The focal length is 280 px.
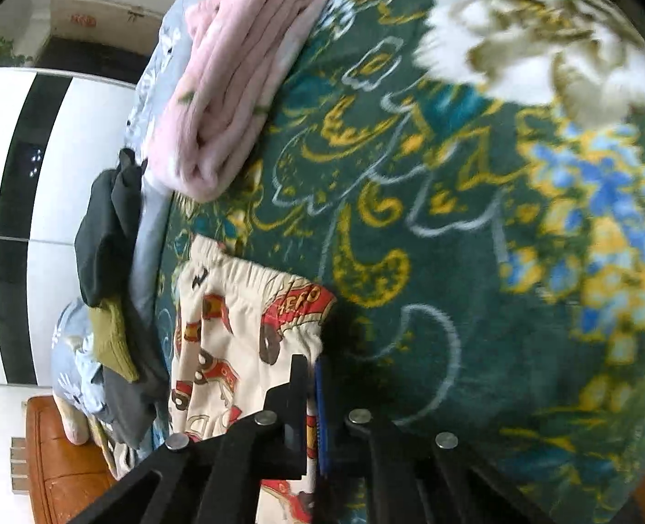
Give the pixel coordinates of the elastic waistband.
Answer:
(257, 273)

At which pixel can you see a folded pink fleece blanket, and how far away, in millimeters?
(225, 89), 198 millimeters

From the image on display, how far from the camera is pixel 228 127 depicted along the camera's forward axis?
0.705ft

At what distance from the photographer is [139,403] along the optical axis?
0.330m

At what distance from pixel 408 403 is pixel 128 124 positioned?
1.248 metres

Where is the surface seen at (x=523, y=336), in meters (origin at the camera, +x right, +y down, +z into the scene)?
(0.087, 0.029, 0.095)

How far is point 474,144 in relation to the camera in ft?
0.383

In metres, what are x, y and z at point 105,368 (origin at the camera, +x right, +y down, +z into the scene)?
(-0.390, 0.182, 0.367)

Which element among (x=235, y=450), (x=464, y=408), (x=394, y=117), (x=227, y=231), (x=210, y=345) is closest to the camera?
(x=235, y=450)

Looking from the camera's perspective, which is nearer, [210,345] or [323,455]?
[323,455]

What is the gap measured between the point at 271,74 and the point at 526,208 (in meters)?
0.231

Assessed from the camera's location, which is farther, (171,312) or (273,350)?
(171,312)

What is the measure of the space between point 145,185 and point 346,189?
391 mm

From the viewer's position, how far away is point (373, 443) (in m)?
0.063

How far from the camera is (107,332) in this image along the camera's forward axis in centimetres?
35.7

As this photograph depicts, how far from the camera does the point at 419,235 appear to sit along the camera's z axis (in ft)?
0.438

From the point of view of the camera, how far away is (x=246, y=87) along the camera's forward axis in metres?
0.210

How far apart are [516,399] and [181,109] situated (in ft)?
0.948

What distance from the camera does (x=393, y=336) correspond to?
0.137 meters
